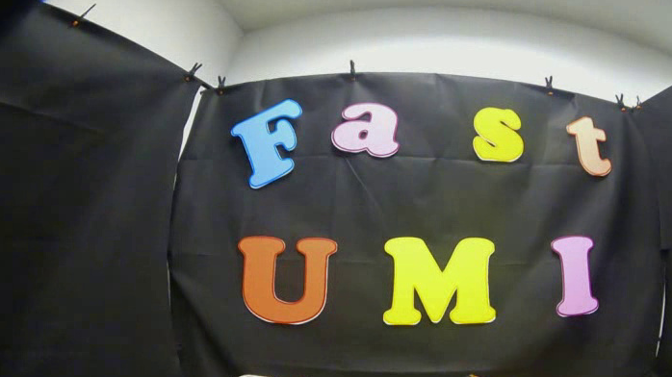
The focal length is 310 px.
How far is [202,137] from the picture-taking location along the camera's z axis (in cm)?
110.7

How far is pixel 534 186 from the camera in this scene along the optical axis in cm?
86.0

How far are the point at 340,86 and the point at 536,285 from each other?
3.436 feet

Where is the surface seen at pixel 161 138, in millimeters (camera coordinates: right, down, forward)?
(-614, -232, 945)

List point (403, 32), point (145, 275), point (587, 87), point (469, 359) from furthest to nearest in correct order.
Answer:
point (403, 32), point (587, 87), point (145, 275), point (469, 359)

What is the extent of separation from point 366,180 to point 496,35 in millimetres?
1154

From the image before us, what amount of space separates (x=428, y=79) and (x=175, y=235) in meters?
1.109

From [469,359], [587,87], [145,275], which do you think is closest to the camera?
[469,359]

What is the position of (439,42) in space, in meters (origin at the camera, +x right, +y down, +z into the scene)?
(0.433, -0.816, 1.259)

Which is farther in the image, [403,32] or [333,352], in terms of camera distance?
[403,32]

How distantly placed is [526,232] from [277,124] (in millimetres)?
939

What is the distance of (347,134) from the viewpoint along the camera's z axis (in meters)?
1.044

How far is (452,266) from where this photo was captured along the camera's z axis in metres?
0.828

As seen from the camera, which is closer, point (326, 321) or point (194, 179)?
point (326, 321)

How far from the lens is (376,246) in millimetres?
892

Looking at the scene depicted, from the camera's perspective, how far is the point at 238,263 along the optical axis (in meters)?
0.940

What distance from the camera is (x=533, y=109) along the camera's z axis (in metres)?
0.986

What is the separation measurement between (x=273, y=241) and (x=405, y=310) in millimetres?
470

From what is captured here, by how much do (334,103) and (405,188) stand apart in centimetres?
45.6

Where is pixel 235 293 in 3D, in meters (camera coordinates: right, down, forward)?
(-0.336, 0.362, 0.899)

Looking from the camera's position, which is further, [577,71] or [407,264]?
[577,71]

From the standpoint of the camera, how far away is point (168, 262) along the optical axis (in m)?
0.908

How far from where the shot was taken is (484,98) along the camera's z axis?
103.4 centimetres
